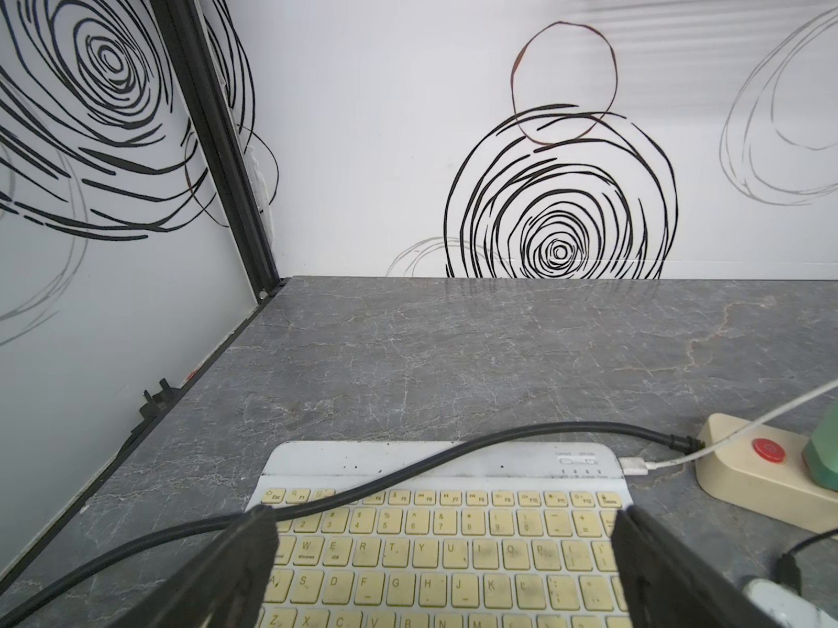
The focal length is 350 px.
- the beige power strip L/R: right
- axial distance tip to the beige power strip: 8.6 cm
